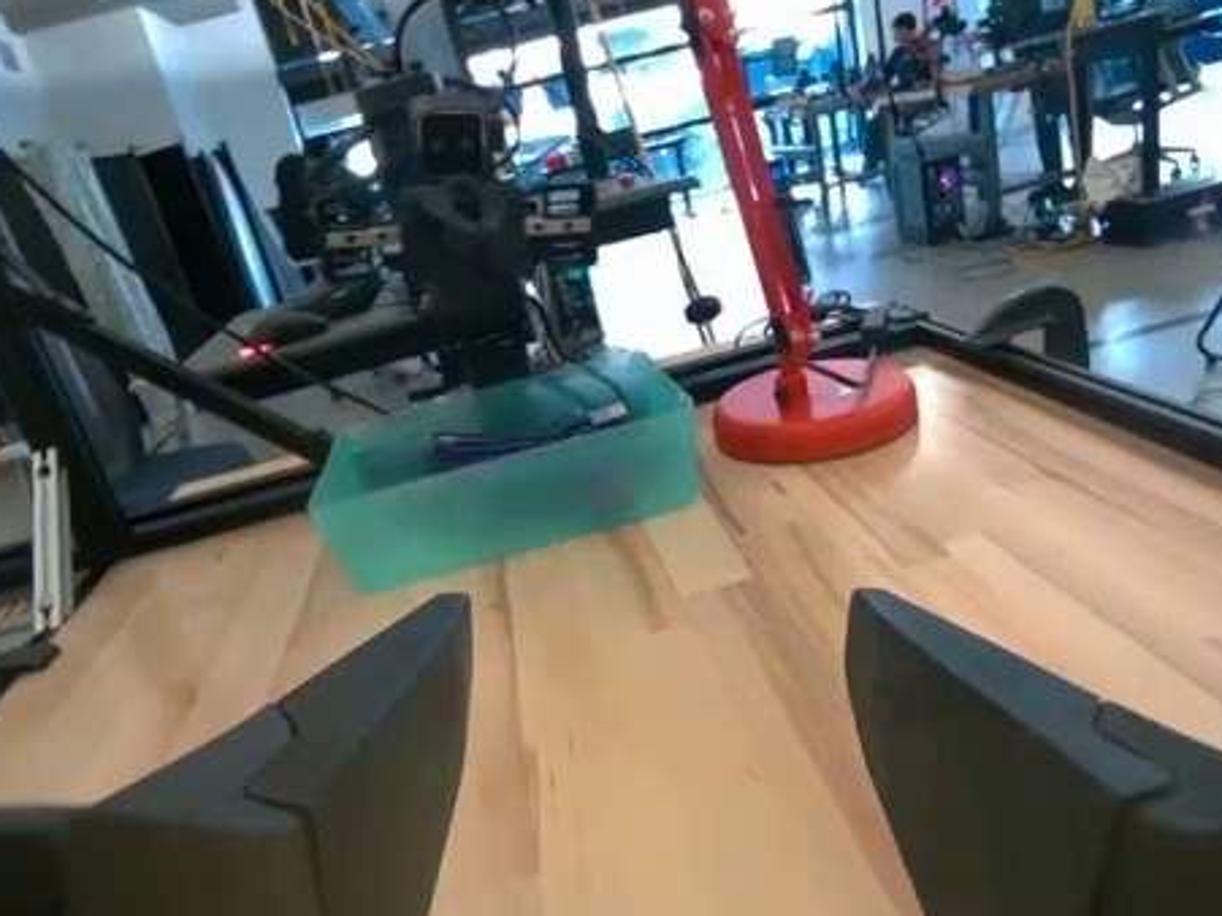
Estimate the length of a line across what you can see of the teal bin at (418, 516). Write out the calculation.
Actual span ~ 24.4 cm
Edges: (315, 521), (692, 417)
Span in the image = sqrt((692 - 315)**2 + (521 - 417)**2) = 391 px
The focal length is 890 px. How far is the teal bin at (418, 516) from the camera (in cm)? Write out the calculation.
Depth = focal length * actual span / span in the image = 890 * 24.4 / 391 = 55.5 cm
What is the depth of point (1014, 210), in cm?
483.0
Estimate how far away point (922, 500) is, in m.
0.518
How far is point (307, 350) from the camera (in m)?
1.125
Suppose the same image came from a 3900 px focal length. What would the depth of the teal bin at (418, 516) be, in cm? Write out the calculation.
Depth = focal length * actual span / span in the image = 3900 * 24.4 / 391 = 243.4 cm
